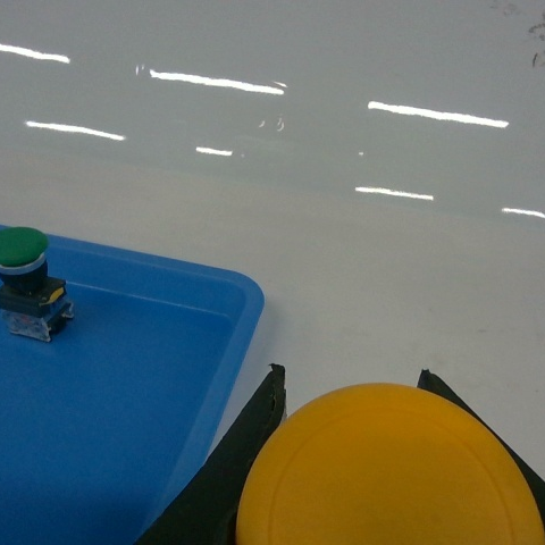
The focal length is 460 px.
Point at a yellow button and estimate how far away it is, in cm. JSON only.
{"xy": [386, 464], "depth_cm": 6.4}
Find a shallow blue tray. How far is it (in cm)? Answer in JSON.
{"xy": [73, 436], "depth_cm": 27.2}
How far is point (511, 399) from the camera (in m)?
0.342
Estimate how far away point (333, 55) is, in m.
0.531
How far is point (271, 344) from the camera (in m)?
0.351
